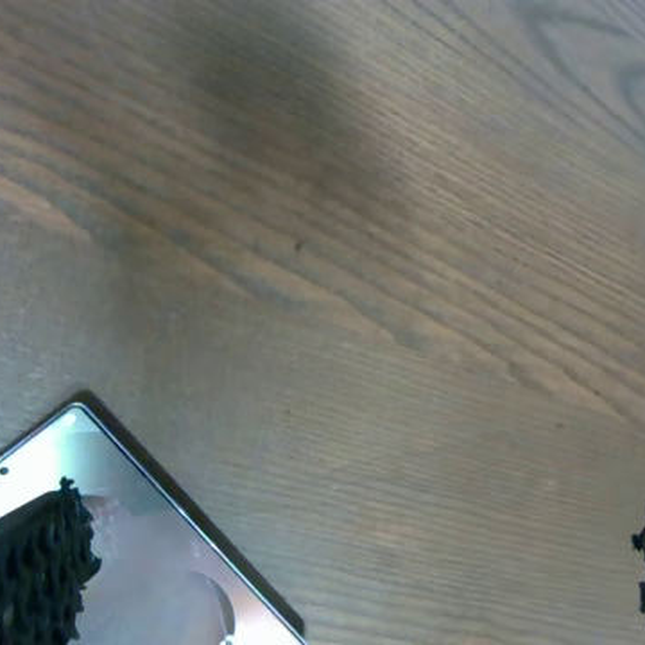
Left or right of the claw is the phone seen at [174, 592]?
Left.
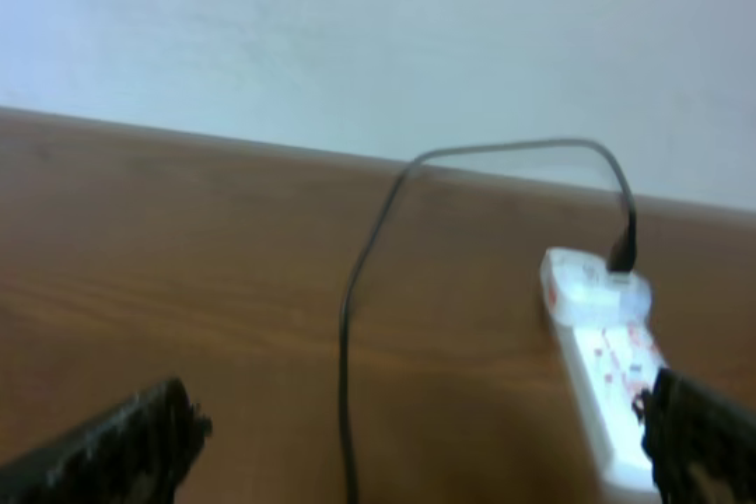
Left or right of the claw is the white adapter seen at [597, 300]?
Right.
